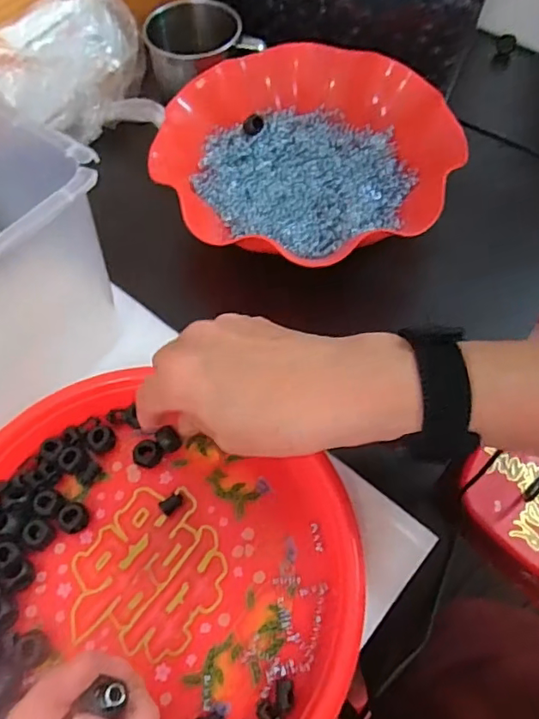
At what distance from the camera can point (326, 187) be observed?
447 mm

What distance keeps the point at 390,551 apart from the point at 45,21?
1.649 feet

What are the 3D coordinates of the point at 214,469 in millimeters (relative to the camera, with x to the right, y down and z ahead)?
(-34, 69, 339)

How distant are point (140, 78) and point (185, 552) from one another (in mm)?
451

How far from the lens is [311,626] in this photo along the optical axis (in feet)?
0.965

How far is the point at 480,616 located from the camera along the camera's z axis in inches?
18.64

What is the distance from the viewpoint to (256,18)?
20.01 inches

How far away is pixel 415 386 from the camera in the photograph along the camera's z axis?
227 mm

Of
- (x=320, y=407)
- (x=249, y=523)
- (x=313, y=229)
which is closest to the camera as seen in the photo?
(x=320, y=407)

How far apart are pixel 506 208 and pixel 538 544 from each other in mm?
371

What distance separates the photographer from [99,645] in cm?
29.5

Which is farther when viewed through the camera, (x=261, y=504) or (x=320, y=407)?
(x=261, y=504)

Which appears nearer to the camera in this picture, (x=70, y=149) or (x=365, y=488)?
(x=70, y=149)

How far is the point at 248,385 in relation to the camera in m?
0.242

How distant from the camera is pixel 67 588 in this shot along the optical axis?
0.310 m

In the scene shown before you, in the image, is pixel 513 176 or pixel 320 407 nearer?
pixel 320 407

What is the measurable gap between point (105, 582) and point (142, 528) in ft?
0.113

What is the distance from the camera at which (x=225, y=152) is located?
0.453 metres

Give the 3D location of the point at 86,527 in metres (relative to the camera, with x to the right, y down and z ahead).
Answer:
(-0.110, 0.101, 0.325)

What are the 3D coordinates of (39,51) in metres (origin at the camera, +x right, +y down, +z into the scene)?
(-0.192, -0.257, 0.450)

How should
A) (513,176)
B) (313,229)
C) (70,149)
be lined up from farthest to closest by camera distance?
(513,176)
(313,229)
(70,149)

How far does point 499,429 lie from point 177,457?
195 millimetres

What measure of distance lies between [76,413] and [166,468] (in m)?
0.071
